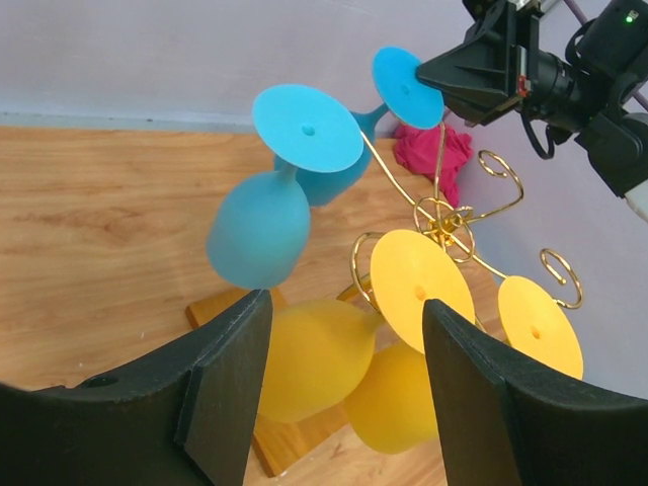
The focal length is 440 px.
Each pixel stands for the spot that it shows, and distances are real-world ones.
| distance from the spot at [489, 330] to the spot at [239, 86] | 0.60 m. |
| distance from camera to the spot at [591, 231] | 0.79 m. |
| the spot at [489, 330] camera range | 0.79 m. |
